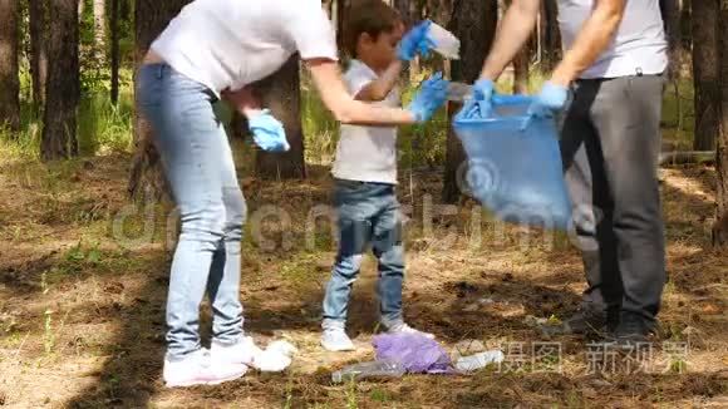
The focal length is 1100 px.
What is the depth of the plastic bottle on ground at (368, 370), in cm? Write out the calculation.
Opposite edges: (331, 376), (405, 369)
True size ≈ 28.0 cm
Size in pixels = √((405 − 331)² + (376 − 369)²) = 74 px
Distance = focal length × true size / size in pixels = 1100 × 28.0 / 74 = 416.2 cm
